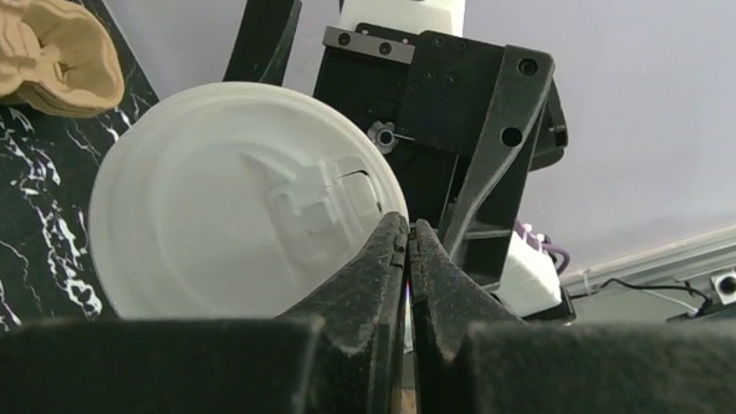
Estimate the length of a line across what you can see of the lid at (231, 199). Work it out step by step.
True size ≈ 8.0 cm
Edge pixels: (109, 299), (339, 112)
Size in pixels = √((339 − 109)² + (299 − 112)²) = 296 px
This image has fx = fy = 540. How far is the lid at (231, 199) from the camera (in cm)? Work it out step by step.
Distance = focal length × true size ÷ size in pixels = 540 × 8.0 ÷ 296 = 14.6 cm
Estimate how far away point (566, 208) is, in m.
0.79
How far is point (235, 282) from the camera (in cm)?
15.0
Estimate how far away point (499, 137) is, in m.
0.21
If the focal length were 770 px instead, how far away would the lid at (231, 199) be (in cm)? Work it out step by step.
Distance = focal length × true size ÷ size in pixels = 770 × 8.0 ÷ 296 = 20.8 cm
